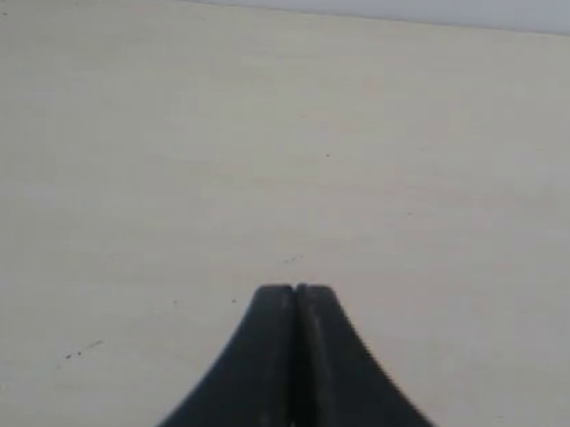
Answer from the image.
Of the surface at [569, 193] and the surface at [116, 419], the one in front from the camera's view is the surface at [116, 419].
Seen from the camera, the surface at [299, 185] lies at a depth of 43.4 centimetres.
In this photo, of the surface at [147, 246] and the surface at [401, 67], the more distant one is the surface at [401, 67].
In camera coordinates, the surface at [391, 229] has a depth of 40.7 centimetres.
